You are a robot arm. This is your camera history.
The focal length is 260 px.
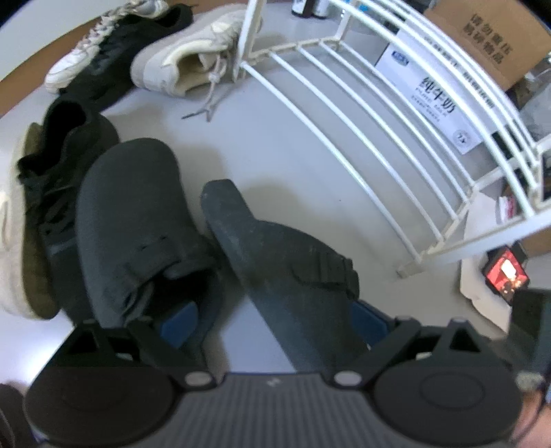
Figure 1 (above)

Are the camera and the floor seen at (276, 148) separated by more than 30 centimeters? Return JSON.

{"estimate": true}

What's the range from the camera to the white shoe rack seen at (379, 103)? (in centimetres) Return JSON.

{"estimate_cm": 45.3}

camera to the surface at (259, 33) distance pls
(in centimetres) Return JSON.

{"estimate_cm": 45.2}

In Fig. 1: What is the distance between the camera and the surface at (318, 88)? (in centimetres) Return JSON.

{"estimate_cm": 42.4}

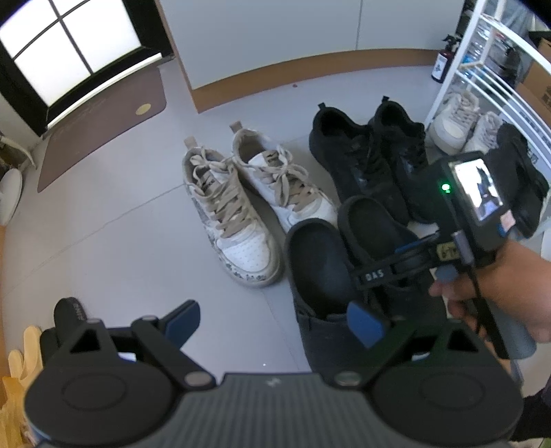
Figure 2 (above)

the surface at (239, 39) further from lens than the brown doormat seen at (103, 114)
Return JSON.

{"estimate": false}

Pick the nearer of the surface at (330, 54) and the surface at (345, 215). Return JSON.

{"estimate": "surface at (345, 215)"}

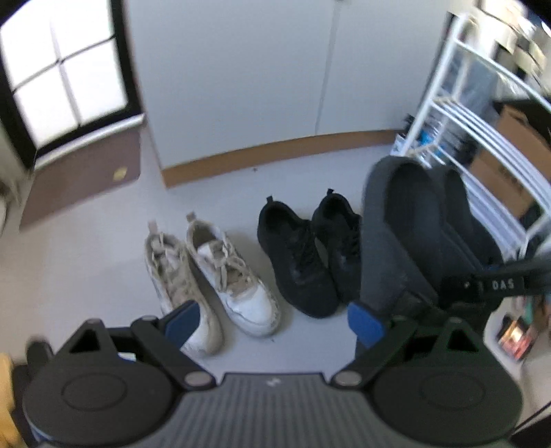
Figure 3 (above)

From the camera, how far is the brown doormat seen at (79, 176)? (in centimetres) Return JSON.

{"estimate_cm": 74.2}

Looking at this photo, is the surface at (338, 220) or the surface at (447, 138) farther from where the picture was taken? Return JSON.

{"estimate": "surface at (447, 138)"}

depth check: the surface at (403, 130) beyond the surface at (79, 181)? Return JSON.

{"estimate": true}

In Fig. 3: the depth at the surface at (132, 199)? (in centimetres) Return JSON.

{"estimate_cm": 68.5}

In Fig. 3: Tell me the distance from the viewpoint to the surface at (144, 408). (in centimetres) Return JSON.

{"estimate_cm": 4.5}

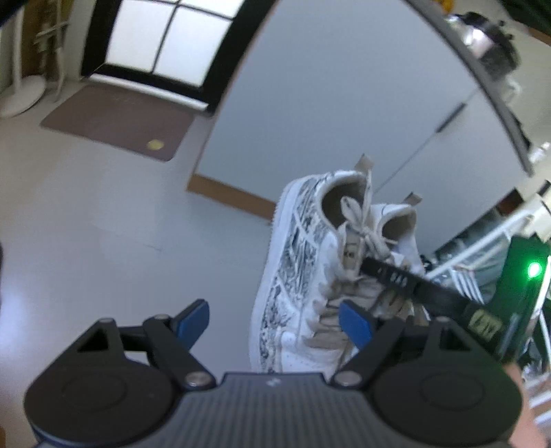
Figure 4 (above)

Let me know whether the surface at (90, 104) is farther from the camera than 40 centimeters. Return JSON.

{"estimate": true}

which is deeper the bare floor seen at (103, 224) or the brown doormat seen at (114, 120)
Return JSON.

{"estimate": "brown doormat"}

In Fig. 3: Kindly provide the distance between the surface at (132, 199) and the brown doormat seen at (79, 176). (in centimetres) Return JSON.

{"estimate_cm": 34.3}

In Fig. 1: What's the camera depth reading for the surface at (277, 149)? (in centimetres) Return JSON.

{"estimate_cm": 36.7}

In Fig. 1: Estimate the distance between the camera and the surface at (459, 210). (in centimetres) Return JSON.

{"estimate_cm": 41.3}

